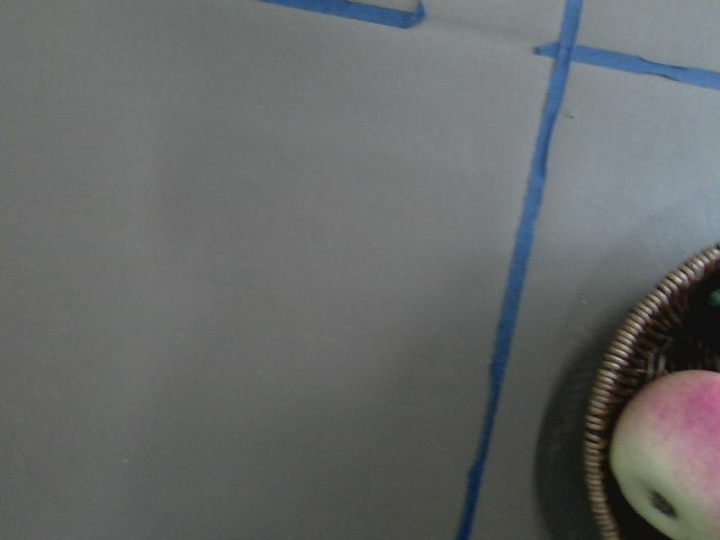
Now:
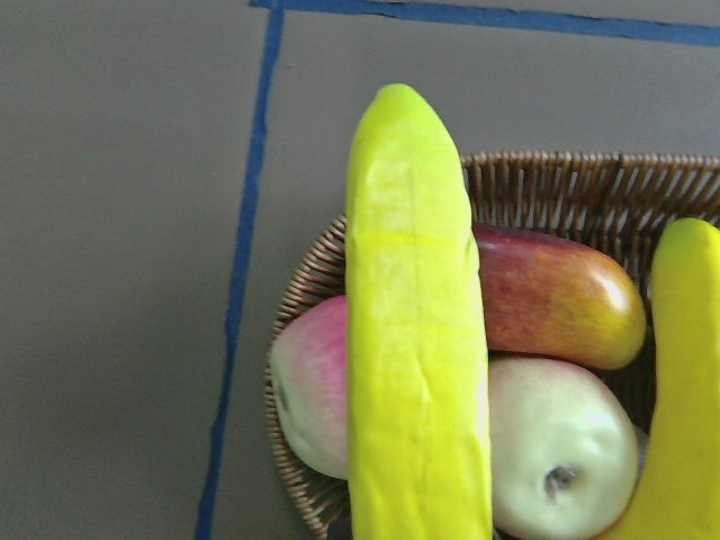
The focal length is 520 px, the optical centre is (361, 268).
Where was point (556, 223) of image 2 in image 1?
out of view
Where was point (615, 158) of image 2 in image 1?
out of view
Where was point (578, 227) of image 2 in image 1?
out of view
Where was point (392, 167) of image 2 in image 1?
out of view
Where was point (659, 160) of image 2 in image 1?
out of view
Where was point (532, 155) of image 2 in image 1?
out of view
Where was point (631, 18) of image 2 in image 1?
out of view
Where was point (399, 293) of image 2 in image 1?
out of view
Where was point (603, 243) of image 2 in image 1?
out of view
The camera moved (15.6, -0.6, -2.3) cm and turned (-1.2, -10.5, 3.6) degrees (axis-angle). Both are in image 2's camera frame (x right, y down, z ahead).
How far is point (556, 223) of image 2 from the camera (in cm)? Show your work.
Same point in image 1: out of view, so can't triangulate
Depth: about 26.9 cm
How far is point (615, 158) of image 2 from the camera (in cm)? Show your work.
Same point in image 1: out of view, so can't triangulate
Depth: about 23.1 cm
